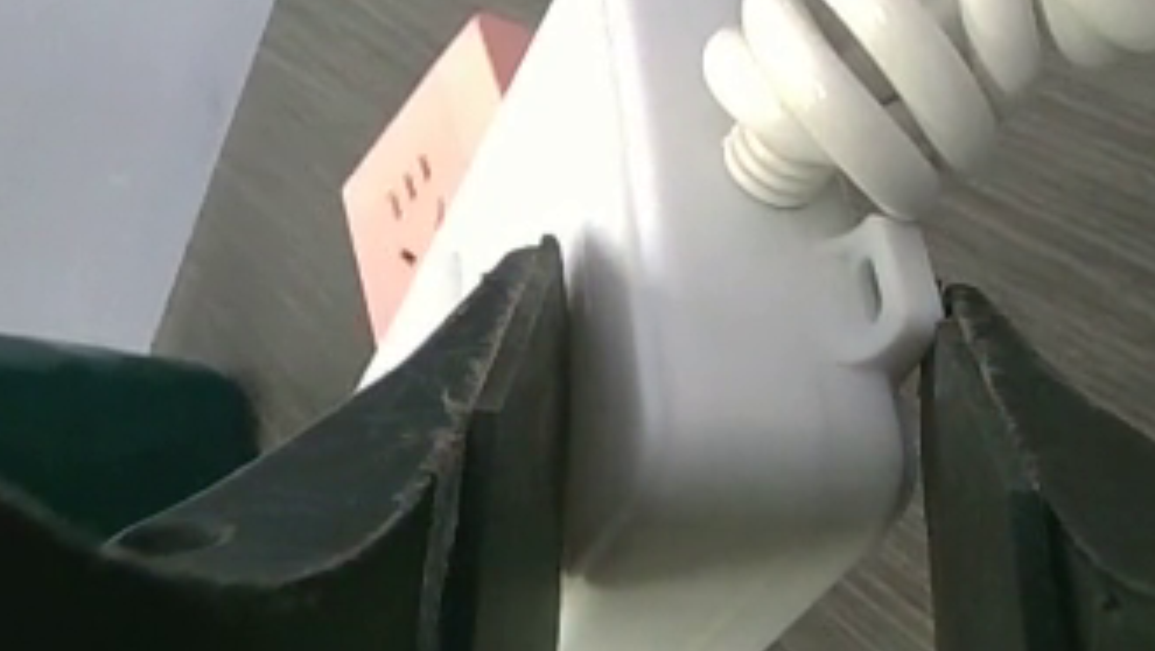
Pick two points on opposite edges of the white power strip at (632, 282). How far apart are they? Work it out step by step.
Real size ≈ 7.7 cm
Opposite edges: (535, 40), (775, 638)
Size in pixels = √((775 - 535)² + (638 - 40)²) = 644 px
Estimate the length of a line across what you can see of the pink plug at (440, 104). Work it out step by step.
Real size ≈ 6.3 cm
Opposite edges: (360, 269), (485, 15)
Size in pixels = √((485 - 360)² + (269 - 15)²) = 283 px
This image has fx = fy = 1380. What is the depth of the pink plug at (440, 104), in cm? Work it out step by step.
Depth = focal length · real size / size in pixels = 1380 · 6.3 / 283 = 30.7 cm
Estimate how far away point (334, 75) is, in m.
0.461
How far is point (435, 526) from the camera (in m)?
0.079
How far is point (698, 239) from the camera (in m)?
0.134
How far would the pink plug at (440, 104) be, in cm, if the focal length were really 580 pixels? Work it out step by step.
Depth = focal length · real size / size in pixels = 580 · 6.3 / 283 = 12.9 cm
